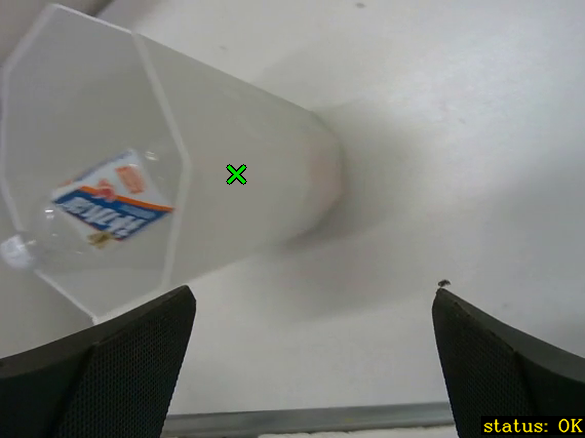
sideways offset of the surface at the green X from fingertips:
Left by 6.2 centimeters
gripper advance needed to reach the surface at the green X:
14.6 centimeters
